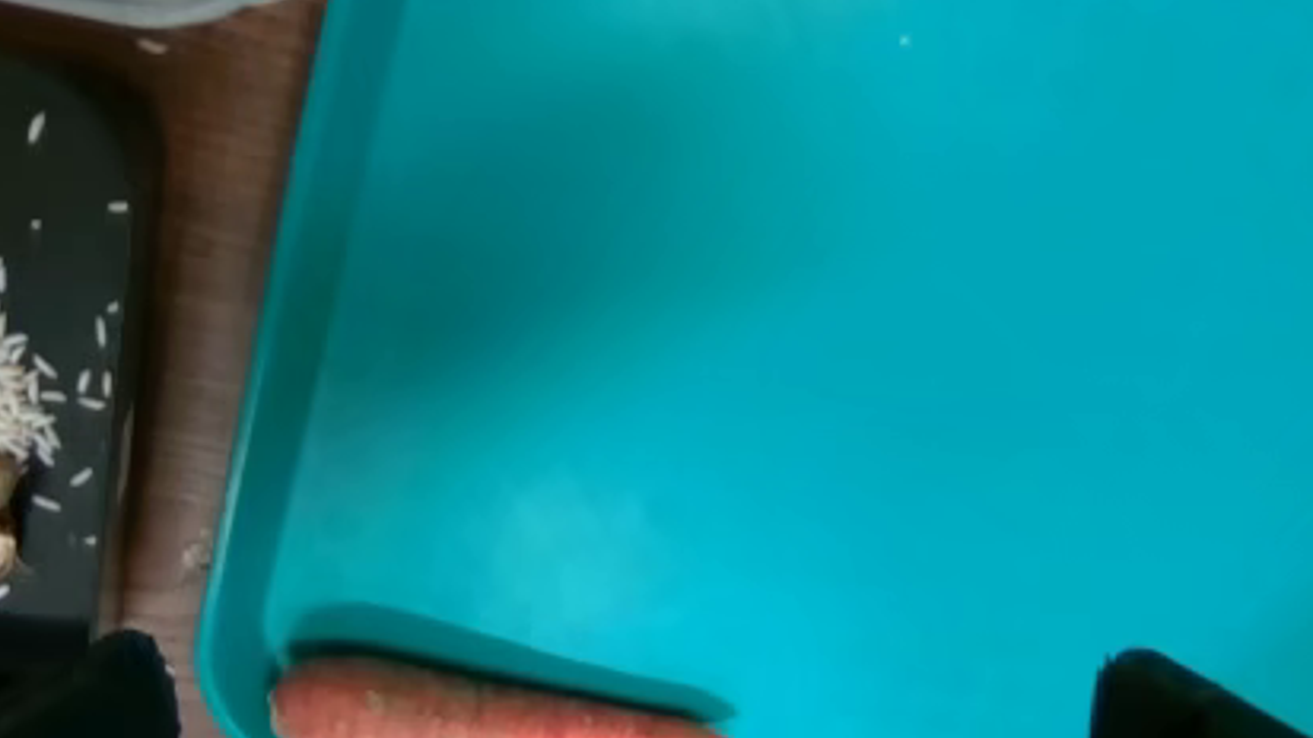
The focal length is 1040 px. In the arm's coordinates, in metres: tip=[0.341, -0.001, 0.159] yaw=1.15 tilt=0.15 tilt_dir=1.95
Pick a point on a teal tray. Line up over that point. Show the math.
Teal tray: at (961, 294)
Where the gripper would land: (562, 231)
Error right in the picture ≈ 0.101 m
Error up in the picture ≈ -0.018 m
Picture right, in the arm's axes = (cos(yaw), sin(yaw)) = (cos(1.15), sin(1.15)) = (0.408, 0.913)
Picture up, in the arm's axes = (-sin(yaw), cos(yaw)) = (-0.913, 0.408)
Move = error right × picture right + error up × picture up = 0.101 × (0.408, 0.913) + (-0.018) × (-0.913, 0.408) = (0.058, 0.085) m
Goal = tip + move = (0.341, -0.001) + (0.058, 0.085) = (0.399, 0.084) m
Distance to move = √(0.058² + 0.085²) = 0.103 m
Lined up before moving (within 0.02 m)? 0.103 ≥ 0.02, so no
